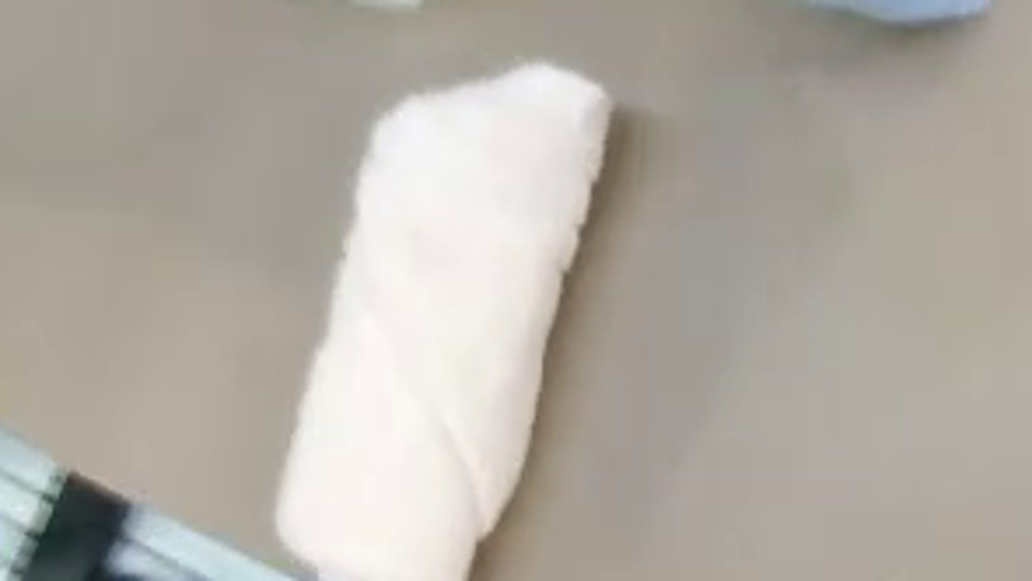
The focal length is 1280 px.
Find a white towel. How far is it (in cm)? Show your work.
Location: (477, 180)
Endpoints: (333, 302), (543, 356)
Apparent size = √((543 − 333)² + (356 − 302)²) = 217 px
True size ≈ 9.1 cm
Distance = focal length × true size / apparent size = 1280 × 9.1 / 217 = 53.7 cm
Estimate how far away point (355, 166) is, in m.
0.620
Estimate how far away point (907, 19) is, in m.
0.503
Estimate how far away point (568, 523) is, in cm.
56.0
